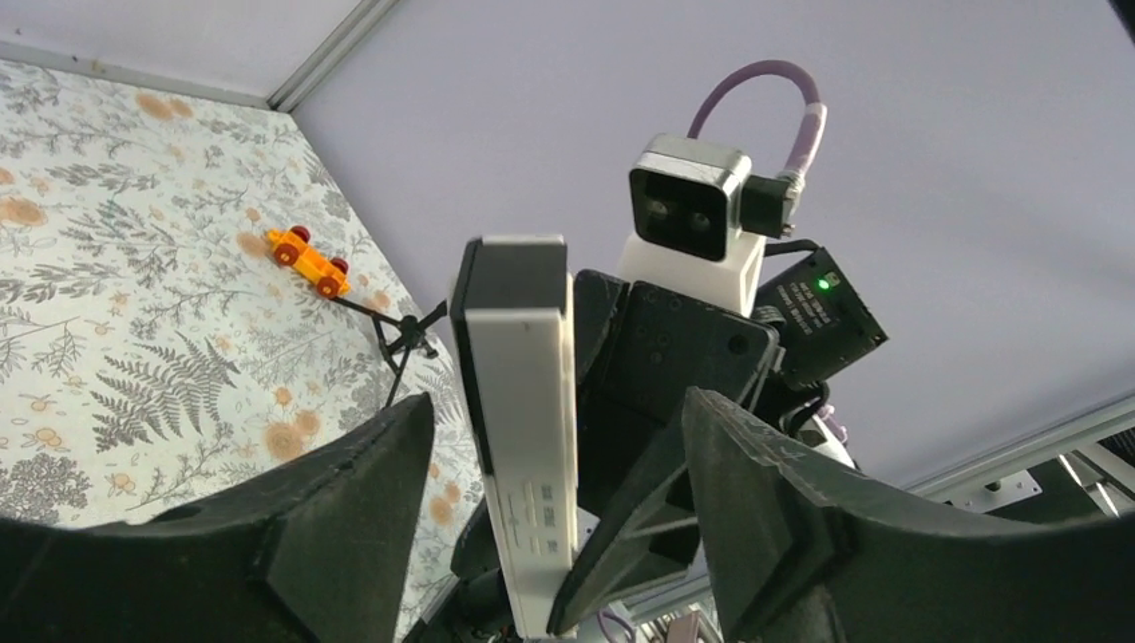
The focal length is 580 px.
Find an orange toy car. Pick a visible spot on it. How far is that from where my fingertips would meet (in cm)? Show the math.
Where the fingertips would meet: pixel (561, 400), depth: about 14.9 cm
Orange toy car: pixel (293, 253), depth: about 72.8 cm
Ahead = object depth - fingertip depth = 72.8 - 14.9 = 57.9 cm
Right of the fingertips: about -34.9 cm
Down from the fingertips: about -11.2 cm
Total distance = sqrt(ahead^2 + right^2 + down^2) = sqrt(57.9^2 + (-34.9)^2 + (-11.2)^2) = 68.5 cm
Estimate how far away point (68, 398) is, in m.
0.453
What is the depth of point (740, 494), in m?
0.101
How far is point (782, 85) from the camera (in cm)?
75.8
